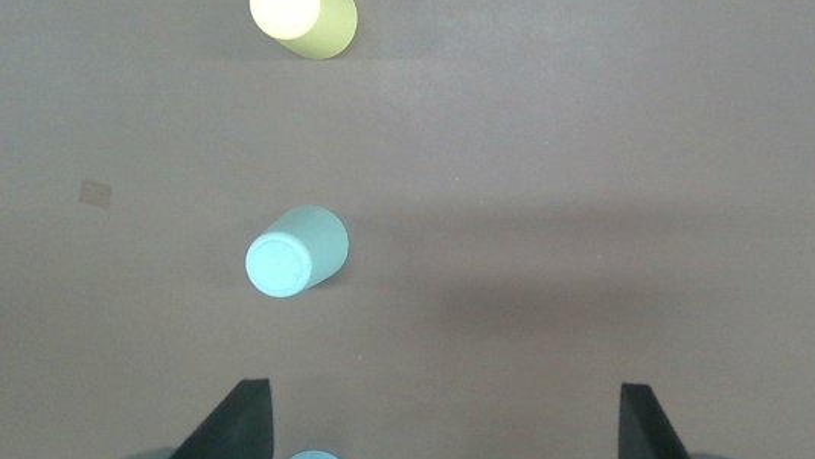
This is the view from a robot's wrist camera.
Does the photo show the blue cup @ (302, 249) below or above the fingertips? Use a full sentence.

The blue cup @ (302, 249) appears above the fingertips in the photo.

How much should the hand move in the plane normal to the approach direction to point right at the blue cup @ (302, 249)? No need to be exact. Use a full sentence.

The alignment correction needed for the blue cup @ (302, 249) in the gripper frame is 14 cm to the left and 3 cm down.

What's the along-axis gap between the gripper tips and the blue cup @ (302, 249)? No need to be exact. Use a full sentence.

The axial distance from the jaws to the blue cup @ (302, 249) is 32 cm.

